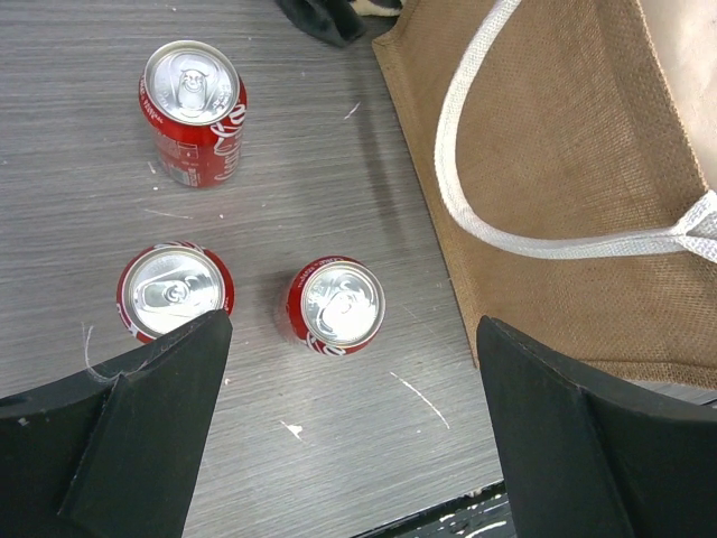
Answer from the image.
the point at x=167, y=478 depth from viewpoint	4in
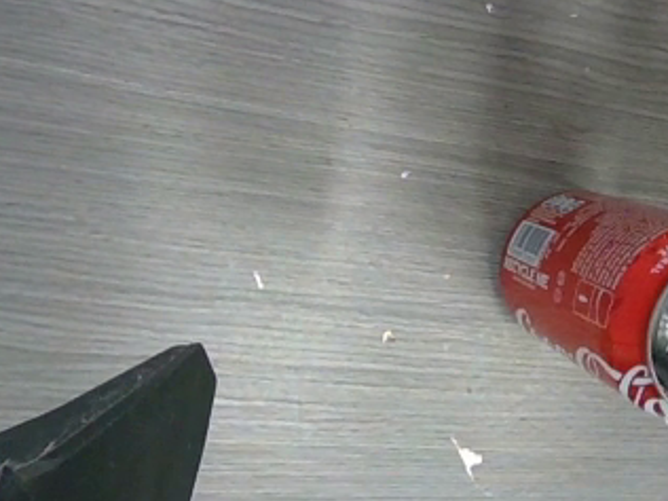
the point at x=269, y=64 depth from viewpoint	12in
